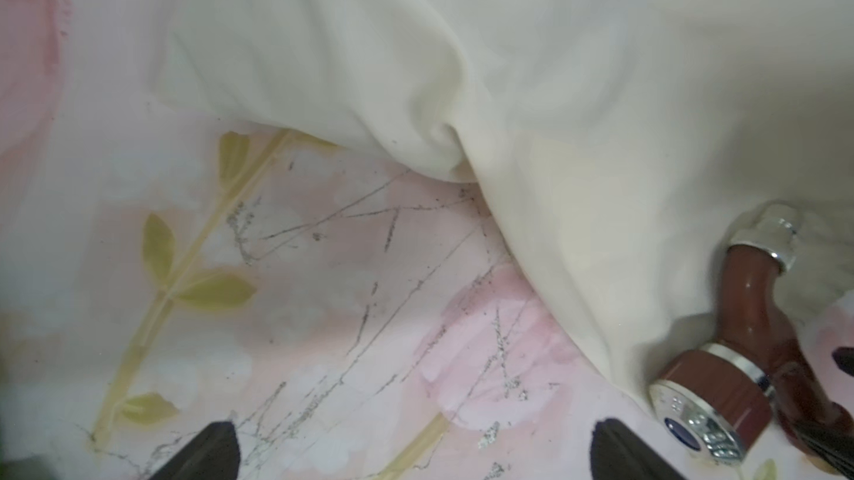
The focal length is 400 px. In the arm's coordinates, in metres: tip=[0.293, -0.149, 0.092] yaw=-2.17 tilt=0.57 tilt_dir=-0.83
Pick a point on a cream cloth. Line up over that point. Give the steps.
Cream cloth: pixel (627, 48)
Spot straight below the gripper: (388, 359)
Error right in the picture: about 0.086 m
Error up in the picture: about 0.114 m
Picture right, in the arm's axes = (cos(yaw), sin(yaw)) = (cos(-2.17), sin(-2.17)) = (-0.564, -0.826)
Picture up, in the arm's axes = (-sin(yaw), cos(yaw)) = (0.826, -0.564)
Move = error right * picture right + error up * picture up = 0.086 * (-0.564, -0.826) + 0.114 * (0.826, -0.564) = (0.046, -0.135) m
Target = tip + move = (0.293, -0.149) + (0.046, -0.135) = (0.339, -0.284) m
Length of the move = sqrt(0.046^2 + (-0.135)^2) = 0.143 m
Lined up already (within 0.02 m)? 0.143 >= 0.02, so no
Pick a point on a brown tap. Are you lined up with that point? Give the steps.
Brown tap: pixel (744, 378)
Spot straight below the gripper: (388, 359)
Error right in the picture: about 0.146 m
Error up in the picture: about -0.006 m
Picture right, in the arm's axes = (cos(yaw), sin(yaw)) = (cos(-2.17), sin(-2.17)) = (-0.564, -0.826)
Picture up, in the arm's axes = (-sin(yaw), cos(yaw)) = (0.826, -0.564)
Move = error right * picture right + error up * picture up = 0.146 * (-0.564, -0.826) + (-0.006) * (0.826, -0.564) = (-0.087, -0.117) m
Target = tip + move = (0.293, -0.149) + (-0.087, -0.117) = (0.206, -0.266) m
Length of the move = sqrt((-0.087)^2 + (-0.117)^2) = 0.146 m
Lined up (within 0.02 m)? 0.146 >= 0.02, so no
